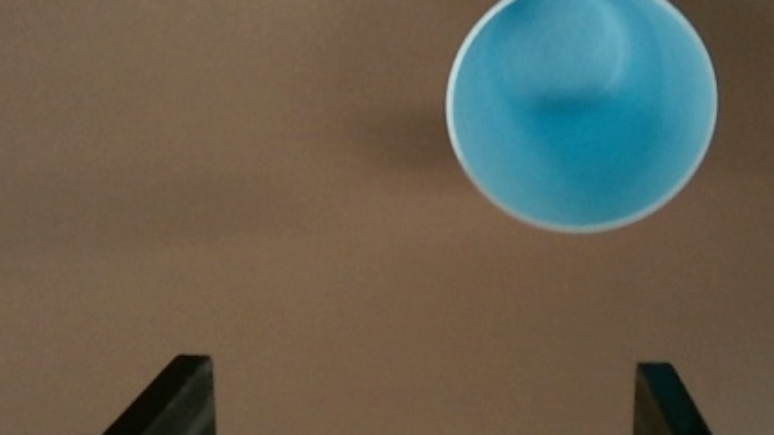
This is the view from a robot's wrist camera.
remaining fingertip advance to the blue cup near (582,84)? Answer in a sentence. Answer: The forward distance from the fingertips along the tool axis to the blue cup near (582,84) is 5.2 inches.
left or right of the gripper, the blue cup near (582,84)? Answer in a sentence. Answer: The blue cup near (582,84) is positioned to the gripper's right.
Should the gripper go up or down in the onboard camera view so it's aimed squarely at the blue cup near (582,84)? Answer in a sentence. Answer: In the wrist camera image, pointing straight at the blue cup near (582,84) requires the gripper to move up.
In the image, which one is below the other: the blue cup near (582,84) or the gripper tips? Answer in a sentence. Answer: In the image, the gripper tips are below the blue cup near (582,84).
